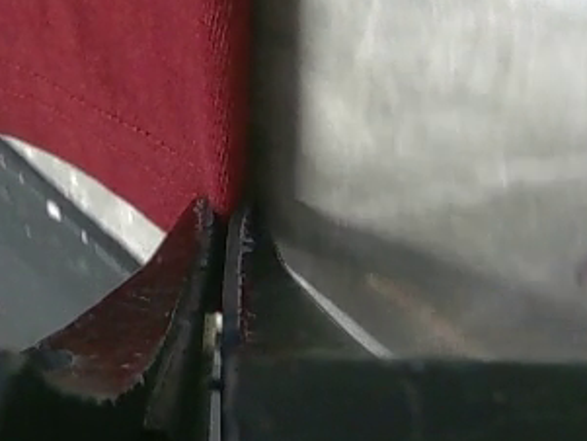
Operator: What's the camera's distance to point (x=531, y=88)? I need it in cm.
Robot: Point (x=531, y=88) has a depth from the camera of 10.1 centimeters.
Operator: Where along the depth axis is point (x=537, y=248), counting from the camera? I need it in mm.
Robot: The depth of point (x=537, y=248) is 112 millimeters.
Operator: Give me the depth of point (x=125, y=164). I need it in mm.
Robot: Point (x=125, y=164) sits 166 millimeters from the camera.
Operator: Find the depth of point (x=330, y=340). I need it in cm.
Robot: The camera is separated from point (x=330, y=340) by 8.4 centimeters.
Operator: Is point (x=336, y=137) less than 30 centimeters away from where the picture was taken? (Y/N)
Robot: Y
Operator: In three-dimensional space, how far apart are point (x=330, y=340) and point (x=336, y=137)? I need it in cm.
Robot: The estimated distance from point (x=336, y=137) to point (x=330, y=340) is 5.2 centimeters.
